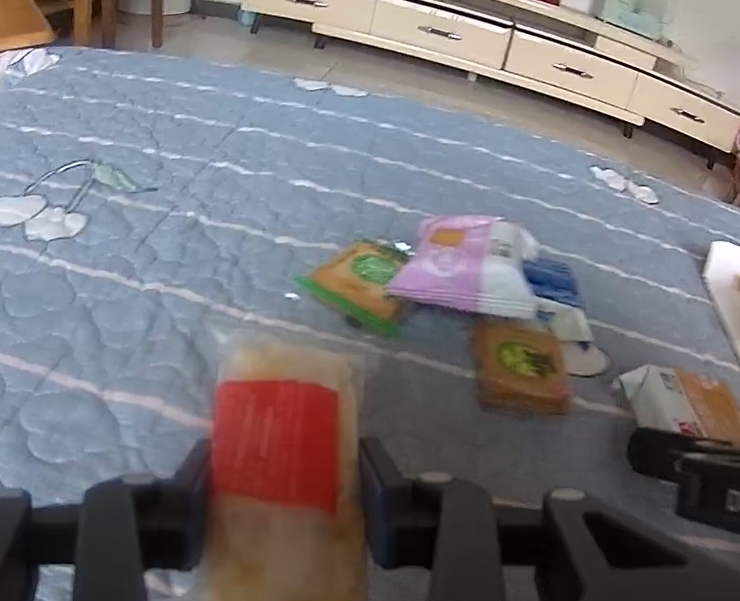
- the red label at pixel (281, 449) distance to camera: 13 cm
- proximity winner pixel (543, 406) vs pixel (442, 16): pixel (543, 406)
- distance from camera to pixel (91, 190): 33 cm
- depth of pixel (240, 545): 11 cm
- pixel (504, 49) observed depth: 240 cm
- pixel (685, 496) range from camera: 16 cm
- measured distance pixel (382, 482) to the red label at pixel (281, 449): 3 cm
- depth at pixel (382, 482): 11 cm
